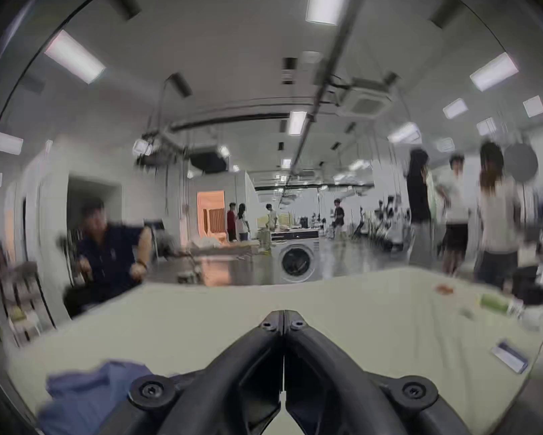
> Depth-wise, how much farther is point x=318, y=202 than point x=177, y=223? Reply in plain English.
The depth of point x=318, y=202 minus the depth of point x=177, y=223 comes out to 2.24 m.
> what depth is point x=415, y=240 at
Reply in plain English.
Relative to the camera, point x=415, y=240 sits at a depth of 1.63 m.
> Tell me: point x=340, y=218 or point x=183, y=129, which is nearer the camera? Reply in plain English.
Looking at point x=340, y=218 and point x=183, y=129, the camera sits closer to point x=183, y=129.
> How long would a straight line from point x=415, y=240 to point x=318, y=202 be? Reply in plain English.
The vector from point x=415, y=240 to point x=318, y=202 has a length of 7.03 m.
> If I drew a straight line from point x=181, y=218 to point x=183, y=129, how long would it be? Reply in plain English.
Point x=181, y=218 and point x=183, y=129 sit about 3.25 m from each other.
> How far into the scene is point x=181, y=218, counting from the camera? Reply in plain English.
The depth of point x=181, y=218 is 6.50 m.
